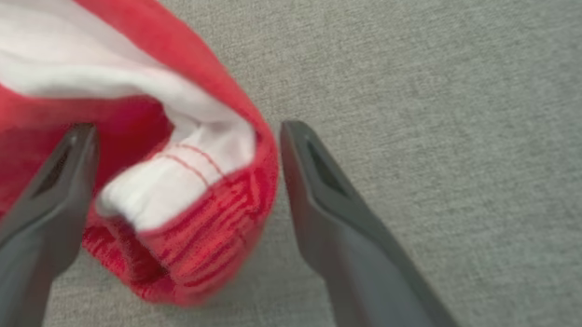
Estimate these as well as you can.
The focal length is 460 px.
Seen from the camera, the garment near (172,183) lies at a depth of 8.9cm.
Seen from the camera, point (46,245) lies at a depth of 7.2cm.
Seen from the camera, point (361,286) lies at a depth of 7.5cm.
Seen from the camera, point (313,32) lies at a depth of 18.1cm.
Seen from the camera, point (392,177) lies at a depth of 14.4cm.
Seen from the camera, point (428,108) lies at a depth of 15.4cm.
